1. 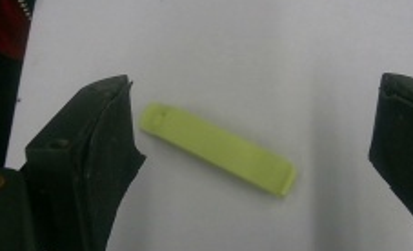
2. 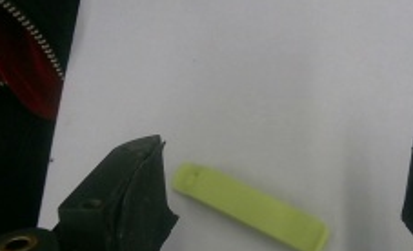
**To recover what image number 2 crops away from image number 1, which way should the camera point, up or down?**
down

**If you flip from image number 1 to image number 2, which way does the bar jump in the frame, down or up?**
down

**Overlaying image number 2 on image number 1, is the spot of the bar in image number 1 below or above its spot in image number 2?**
above

